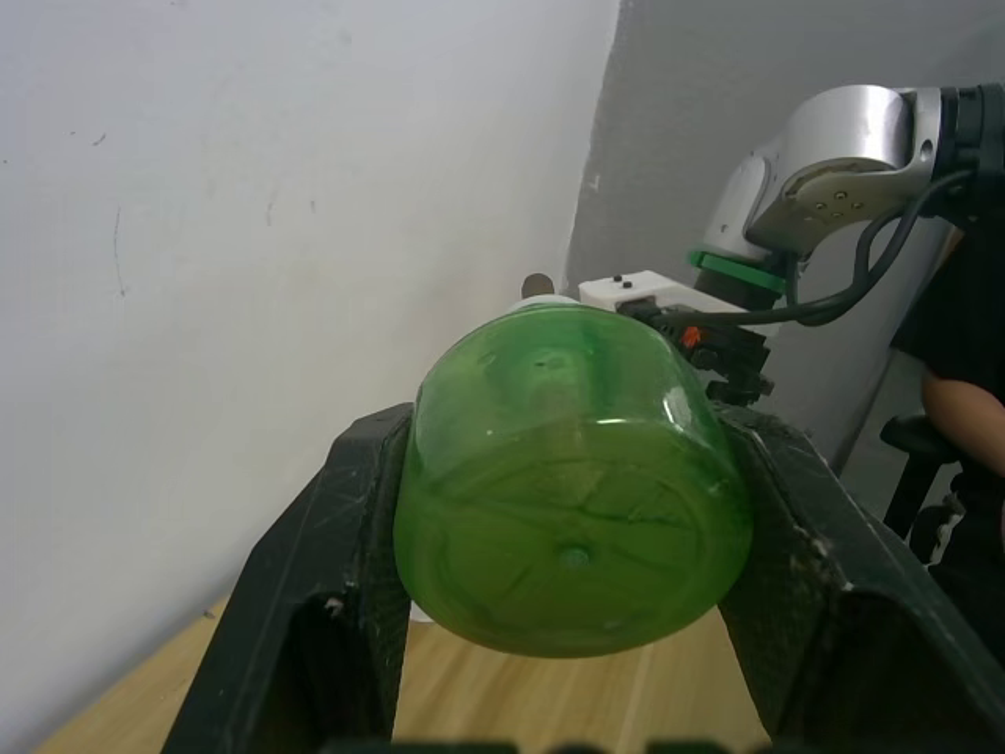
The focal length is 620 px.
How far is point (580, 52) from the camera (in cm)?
62.3
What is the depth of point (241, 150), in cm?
27.2
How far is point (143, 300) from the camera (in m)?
0.247
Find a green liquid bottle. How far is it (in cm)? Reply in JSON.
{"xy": [573, 519], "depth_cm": 6.8}
